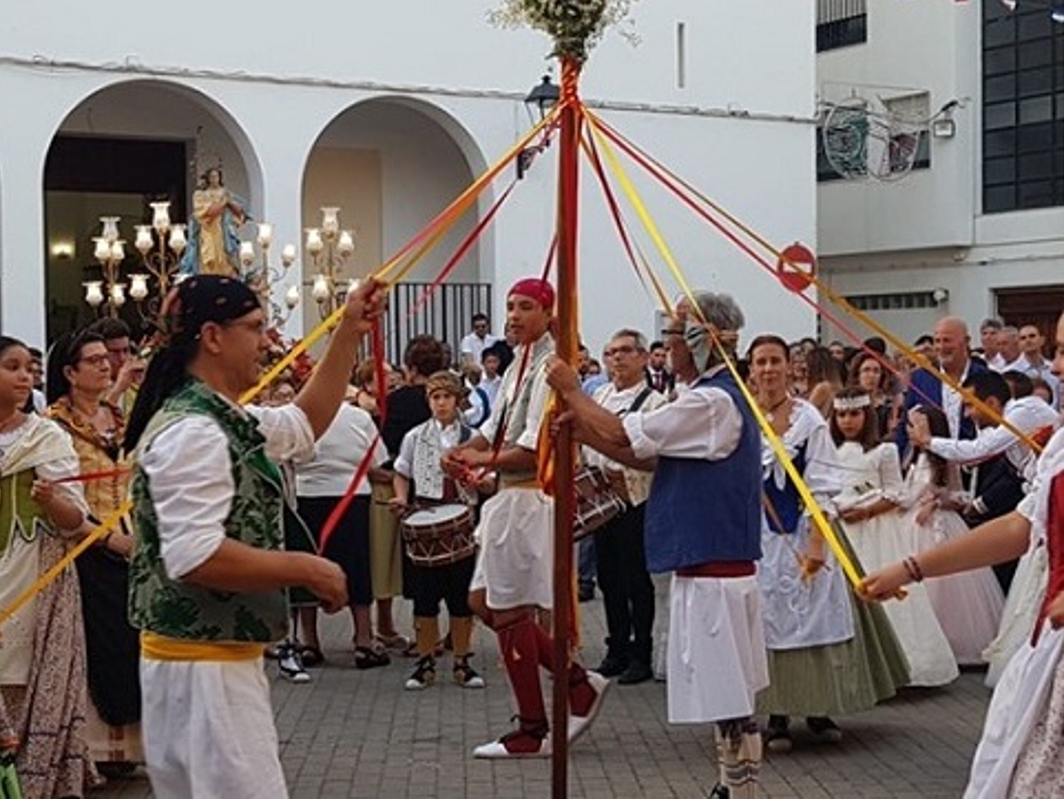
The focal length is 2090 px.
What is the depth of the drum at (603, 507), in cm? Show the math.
Endpoints: (584, 464), (583, 537)
True size ≈ 35.4 cm
Apparent size = √((584 - 583)² + (537 - 464)²) = 73 px
Distance = focal length · true size / apparent size = 2090 · 35.4 / 73 = 1013.5 cm
